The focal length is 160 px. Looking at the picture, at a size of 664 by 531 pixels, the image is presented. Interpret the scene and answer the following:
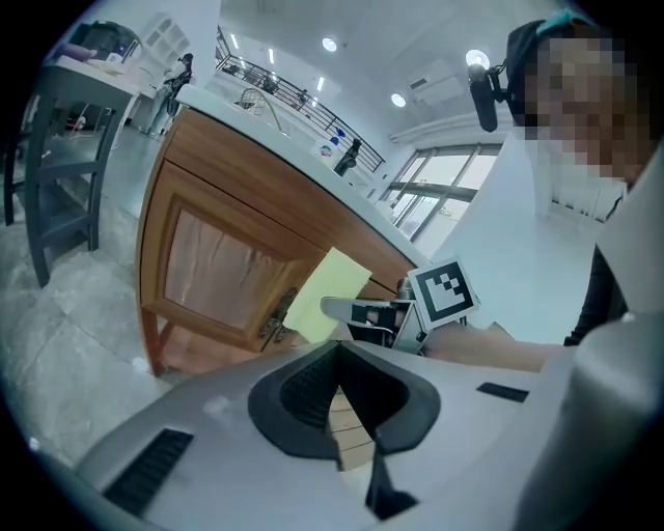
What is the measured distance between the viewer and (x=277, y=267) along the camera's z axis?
0.769ft

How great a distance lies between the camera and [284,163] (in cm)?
16.7

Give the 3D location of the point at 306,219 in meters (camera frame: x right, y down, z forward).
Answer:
(-0.039, -0.064, 0.208)

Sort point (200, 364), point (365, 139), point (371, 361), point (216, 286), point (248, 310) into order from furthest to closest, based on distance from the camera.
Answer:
point (365, 139)
point (200, 364)
point (248, 310)
point (216, 286)
point (371, 361)

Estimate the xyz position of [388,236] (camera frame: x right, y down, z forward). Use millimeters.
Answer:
(88, -48, 249)

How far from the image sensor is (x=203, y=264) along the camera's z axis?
0.204 metres

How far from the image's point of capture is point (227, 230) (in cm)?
19.0

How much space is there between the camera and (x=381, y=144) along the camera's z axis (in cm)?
508.8

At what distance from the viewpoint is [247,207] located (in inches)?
7.13

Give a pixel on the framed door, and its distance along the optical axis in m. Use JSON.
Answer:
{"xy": [223, 270], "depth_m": 0.216}

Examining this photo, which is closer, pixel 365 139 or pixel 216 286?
pixel 216 286

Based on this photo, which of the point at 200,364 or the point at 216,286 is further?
the point at 200,364

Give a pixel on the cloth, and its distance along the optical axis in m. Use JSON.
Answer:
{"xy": [328, 289], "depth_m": 0.227}

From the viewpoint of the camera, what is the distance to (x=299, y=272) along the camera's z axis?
24.3cm

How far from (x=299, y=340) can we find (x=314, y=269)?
7.39 inches

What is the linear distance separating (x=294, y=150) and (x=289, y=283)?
0.625 ft

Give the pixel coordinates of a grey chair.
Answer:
(62,156)

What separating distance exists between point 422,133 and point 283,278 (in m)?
6.412

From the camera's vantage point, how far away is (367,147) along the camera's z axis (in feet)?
16.711

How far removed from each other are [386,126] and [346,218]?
7.259 meters
